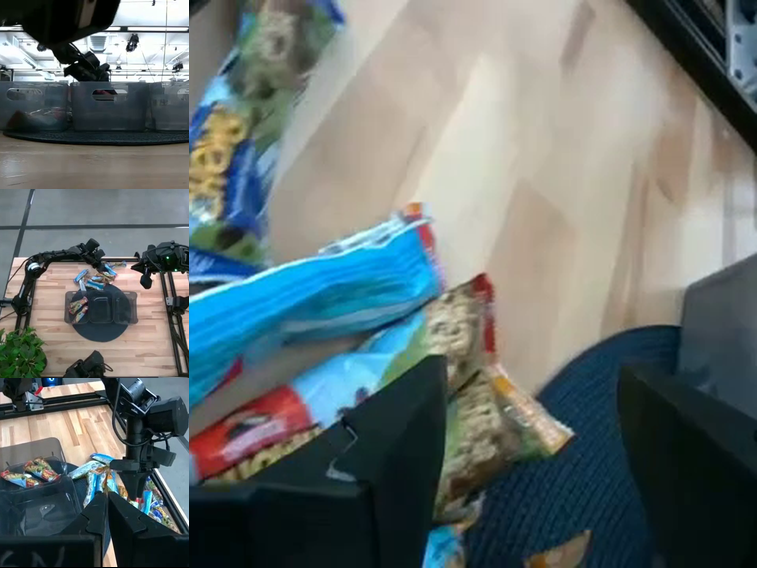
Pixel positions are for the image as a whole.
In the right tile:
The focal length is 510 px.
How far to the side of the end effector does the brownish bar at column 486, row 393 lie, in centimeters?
1.1 cm left
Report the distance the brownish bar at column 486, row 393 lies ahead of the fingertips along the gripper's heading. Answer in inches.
2.4 in
